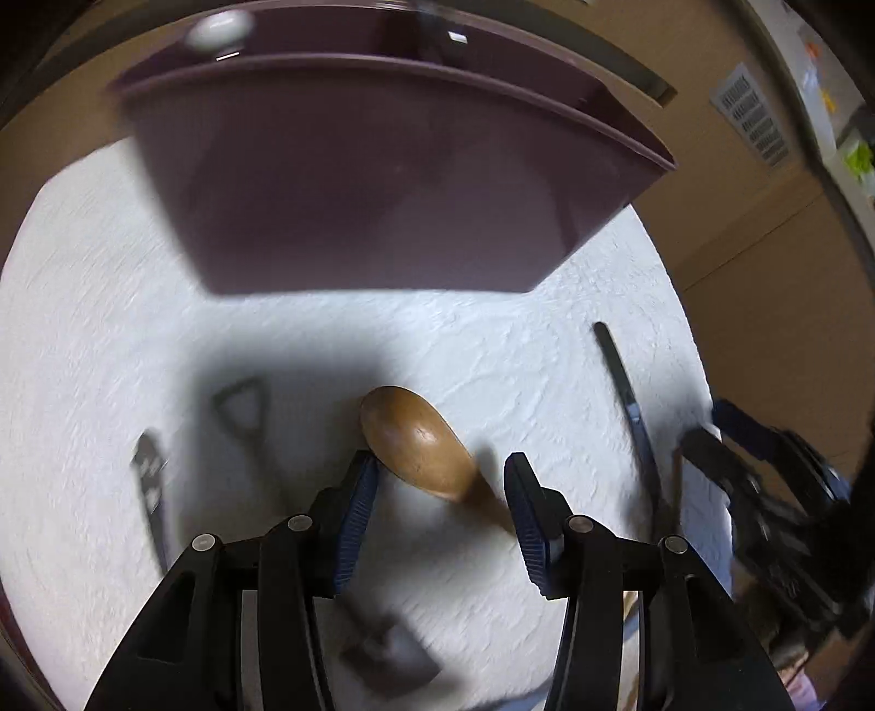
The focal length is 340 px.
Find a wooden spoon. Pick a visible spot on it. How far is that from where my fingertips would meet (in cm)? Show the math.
Where the fingertips would meet: at (437, 457), depth ≈ 13.1 cm
Wooden spoon: at (408, 435), depth ≈ 10.7 cm
Ahead = object depth − fingertip depth = 10.7 − 13.1 = -2.4 cm
Right of the fingertips ≈ -0.9 cm
Down from the fingertips ≈ -1.4 cm
Straight-line distance = √(ahead² + right² + down²) = √((-2.4)² + (-0.9)² + (-1.4)²) = 2.9 cm
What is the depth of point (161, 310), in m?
0.11
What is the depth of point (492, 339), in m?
0.15
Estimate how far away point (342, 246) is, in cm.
10.2
